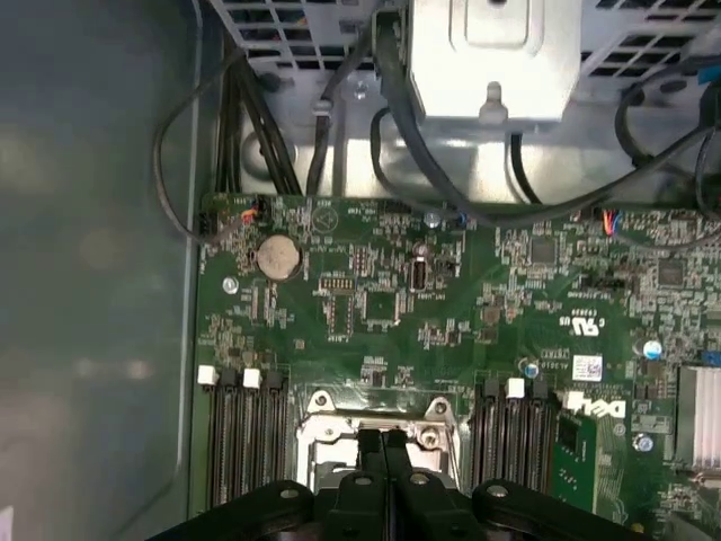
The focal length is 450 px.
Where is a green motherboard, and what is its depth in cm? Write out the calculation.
Position in the image: (557, 333)
Edges: (194, 351), (684, 376)
Apparent size = √((684 - 194)² + (376 - 351)²) = 491 px
Physical size ≈ 22.8 cm
Depth = focal length × physical size / apparent size = 450 × 22.8 / 491 = 20.9 cm
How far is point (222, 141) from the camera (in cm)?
22.8
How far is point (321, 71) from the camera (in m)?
0.218
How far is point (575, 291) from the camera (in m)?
0.205
